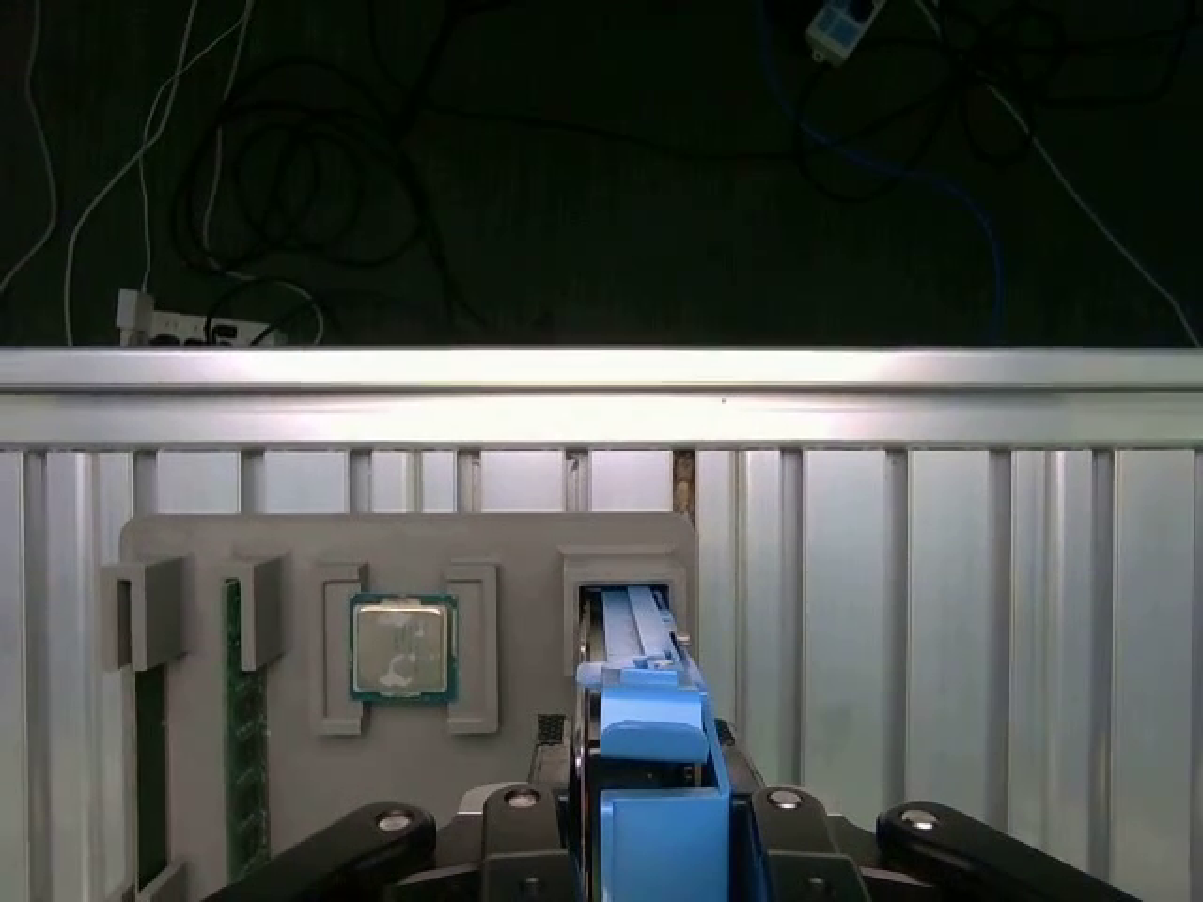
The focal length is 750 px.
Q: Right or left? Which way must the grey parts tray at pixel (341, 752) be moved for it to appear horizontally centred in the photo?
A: right
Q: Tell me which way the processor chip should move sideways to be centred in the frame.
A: right
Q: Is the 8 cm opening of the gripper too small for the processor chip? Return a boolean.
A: false
